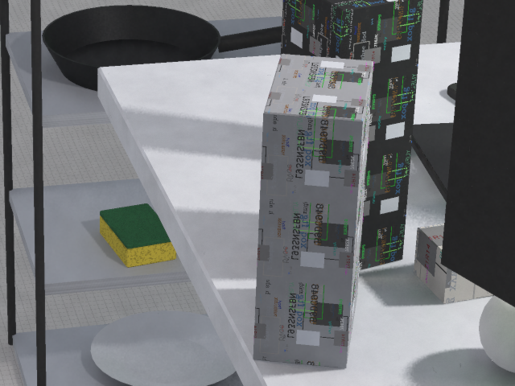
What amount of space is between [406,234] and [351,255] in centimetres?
21.6

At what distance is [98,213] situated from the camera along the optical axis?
268.9 cm

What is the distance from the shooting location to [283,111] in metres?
1.134

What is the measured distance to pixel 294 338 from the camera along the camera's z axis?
3.930ft

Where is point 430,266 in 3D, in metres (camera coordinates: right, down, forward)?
(0.119, 0.051, 1.296)

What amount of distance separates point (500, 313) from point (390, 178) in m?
0.160

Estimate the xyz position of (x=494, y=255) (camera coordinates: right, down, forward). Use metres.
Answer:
(0.132, 0.035, 1.045)

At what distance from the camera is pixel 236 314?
1.261 metres

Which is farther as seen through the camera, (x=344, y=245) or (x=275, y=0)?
(x=275, y=0)

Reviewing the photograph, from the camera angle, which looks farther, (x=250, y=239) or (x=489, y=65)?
(x=250, y=239)

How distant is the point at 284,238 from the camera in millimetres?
1168

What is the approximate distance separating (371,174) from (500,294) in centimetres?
26.0

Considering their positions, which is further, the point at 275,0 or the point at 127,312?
the point at 275,0

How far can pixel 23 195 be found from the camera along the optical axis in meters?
2.731

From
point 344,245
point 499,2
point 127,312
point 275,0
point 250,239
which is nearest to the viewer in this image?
point 499,2

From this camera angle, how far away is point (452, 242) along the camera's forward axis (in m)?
1.071

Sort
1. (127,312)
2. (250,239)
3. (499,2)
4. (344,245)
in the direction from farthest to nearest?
(127,312)
(250,239)
(344,245)
(499,2)

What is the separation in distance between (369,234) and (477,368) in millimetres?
148

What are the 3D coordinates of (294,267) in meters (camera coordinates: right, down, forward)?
(0.023, 0.047, 1.176)

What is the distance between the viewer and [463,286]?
1283 millimetres

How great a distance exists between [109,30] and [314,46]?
4.548 ft

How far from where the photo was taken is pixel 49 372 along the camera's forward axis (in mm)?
2759

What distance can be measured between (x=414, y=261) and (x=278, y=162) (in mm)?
210
